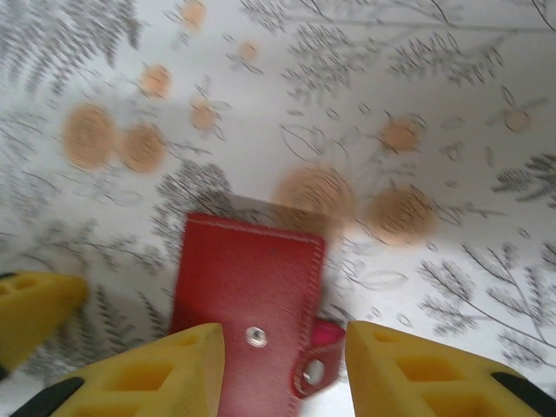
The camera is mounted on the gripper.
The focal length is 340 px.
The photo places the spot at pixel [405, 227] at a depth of 15.9 centimetres.
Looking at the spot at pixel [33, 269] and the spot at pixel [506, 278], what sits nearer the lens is the spot at pixel [506, 278].
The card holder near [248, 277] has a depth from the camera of 16.1 centimetres.
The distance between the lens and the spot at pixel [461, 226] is 15.2 centimetres.
